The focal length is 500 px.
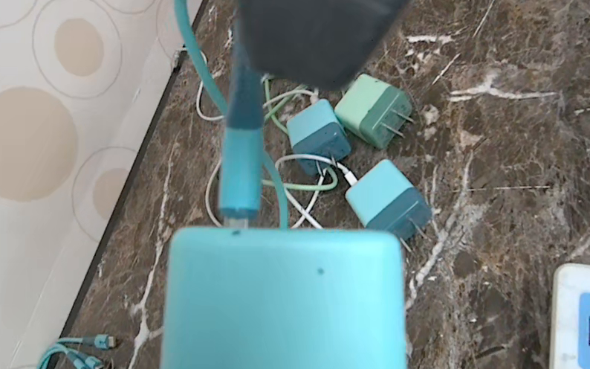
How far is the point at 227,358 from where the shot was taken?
81 millimetres

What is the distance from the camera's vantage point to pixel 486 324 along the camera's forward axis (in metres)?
0.301

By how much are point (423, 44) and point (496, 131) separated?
102mm

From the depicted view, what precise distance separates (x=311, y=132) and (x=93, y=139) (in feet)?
0.921

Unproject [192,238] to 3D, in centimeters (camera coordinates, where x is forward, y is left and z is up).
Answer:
(8.4, 1.7, -0.8)

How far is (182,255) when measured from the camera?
0.083 m

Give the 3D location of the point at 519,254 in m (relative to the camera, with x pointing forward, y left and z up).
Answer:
(0.307, -0.133, -0.037)

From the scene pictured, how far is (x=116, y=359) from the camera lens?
0.435m

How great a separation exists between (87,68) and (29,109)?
0.077m

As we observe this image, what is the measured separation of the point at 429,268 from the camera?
33.1 centimetres

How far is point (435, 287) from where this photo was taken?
1.065ft

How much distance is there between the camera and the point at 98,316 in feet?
1.533

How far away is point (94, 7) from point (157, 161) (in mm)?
178

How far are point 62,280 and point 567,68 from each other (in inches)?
19.30

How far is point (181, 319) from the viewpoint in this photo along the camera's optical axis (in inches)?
3.22

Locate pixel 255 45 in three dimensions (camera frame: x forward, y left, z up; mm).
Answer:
(66, 5, 18)

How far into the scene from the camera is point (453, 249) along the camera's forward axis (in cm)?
32.8

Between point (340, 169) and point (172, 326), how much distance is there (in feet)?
1.057
